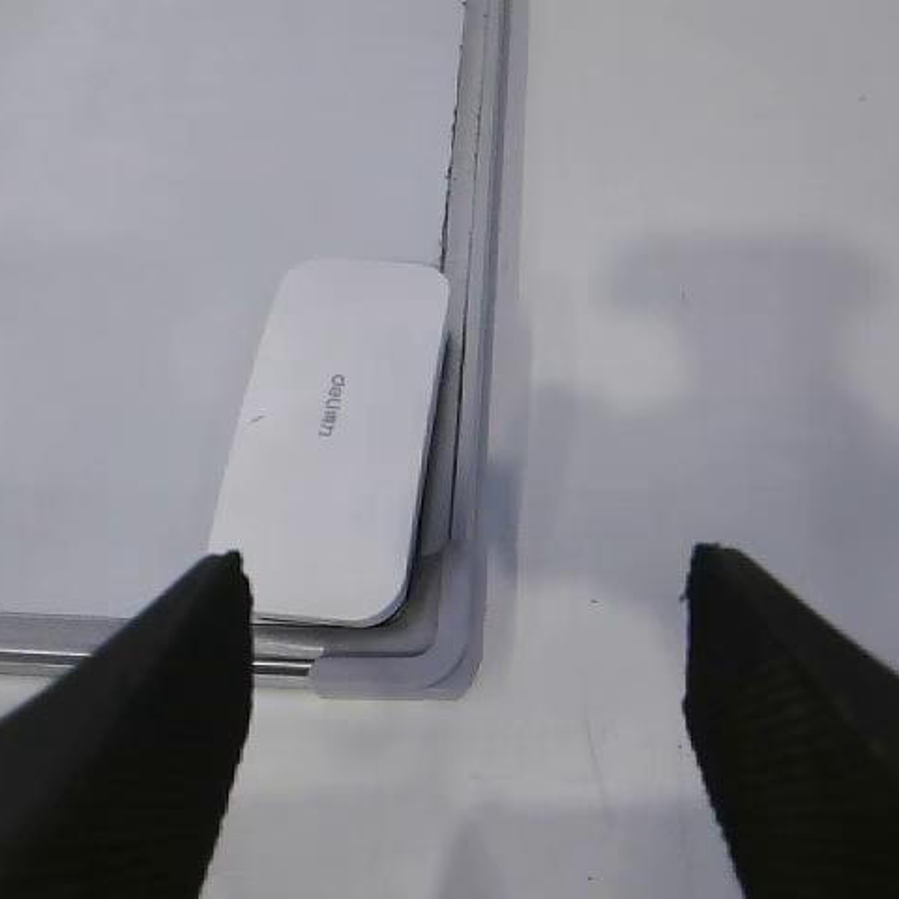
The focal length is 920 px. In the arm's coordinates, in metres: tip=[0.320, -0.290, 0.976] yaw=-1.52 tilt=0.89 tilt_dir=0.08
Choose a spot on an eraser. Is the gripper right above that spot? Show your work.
Eraser: pixel (336, 441)
Where the gripper would land: (475, 756)
Error right in the image ≈ -0.042 m
Error up in the image ≈ 0.089 m
Image right, in the arm's axes = (cos(yaw), sin(yaw)) = (cos(-1.52), sin(-1.52)) = (0.051, -0.999)
Image up, in the arm's axes = (-sin(yaw), cos(yaw)) = (0.999, 0.051)
Move = error right × image right + error up × image up = -0.042 × (0.051, -0.999) + 0.089 × (0.999, 0.051) = (0.087, 0.046) m
Target = tip + move = (0.320, -0.290) + (0.087, 0.046) = (0.407, -0.244) m
Length of the move = √(0.087² + 0.046²) = 0.098 m
Lined up (within 0.02 m)? 0.098 ≥ 0.02, so no
